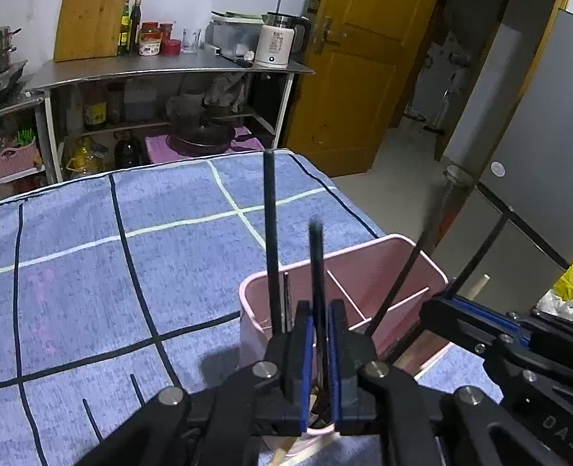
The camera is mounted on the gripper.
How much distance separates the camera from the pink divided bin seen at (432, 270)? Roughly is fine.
Close to 0.22 metres.
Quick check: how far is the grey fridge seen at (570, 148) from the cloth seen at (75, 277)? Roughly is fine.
Around 1.23 metres.
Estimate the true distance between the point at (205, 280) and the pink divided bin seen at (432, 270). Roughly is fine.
It's about 0.24 metres.
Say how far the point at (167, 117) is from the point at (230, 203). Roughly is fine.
I'd say 1.13 metres.
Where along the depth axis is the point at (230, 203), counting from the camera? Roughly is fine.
I'd estimate 0.45 metres.
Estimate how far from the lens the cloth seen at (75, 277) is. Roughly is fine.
I'd estimate 0.29 metres.
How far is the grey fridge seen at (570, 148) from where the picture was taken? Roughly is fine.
About 0.62 metres.
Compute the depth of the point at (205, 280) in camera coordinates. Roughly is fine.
Its depth is about 0.33 metres.
